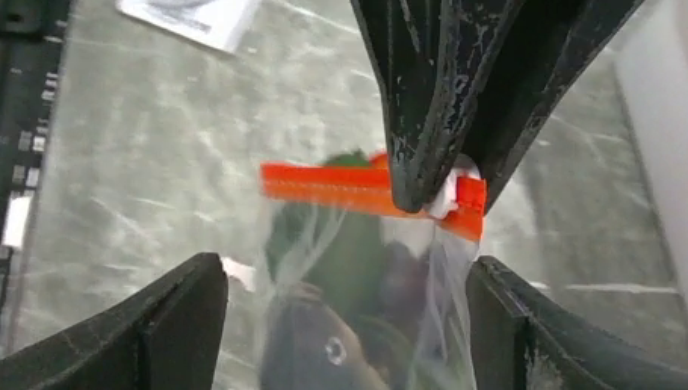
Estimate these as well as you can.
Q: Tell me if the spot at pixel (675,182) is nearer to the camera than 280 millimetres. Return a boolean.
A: False
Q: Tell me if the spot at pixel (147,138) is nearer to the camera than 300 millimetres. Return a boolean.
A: False
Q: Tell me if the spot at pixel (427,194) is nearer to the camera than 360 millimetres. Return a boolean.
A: True
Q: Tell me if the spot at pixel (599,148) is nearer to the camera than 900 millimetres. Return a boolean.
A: True
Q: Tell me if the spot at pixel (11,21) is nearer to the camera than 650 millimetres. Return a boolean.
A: True
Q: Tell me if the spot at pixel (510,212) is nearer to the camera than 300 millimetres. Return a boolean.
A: False
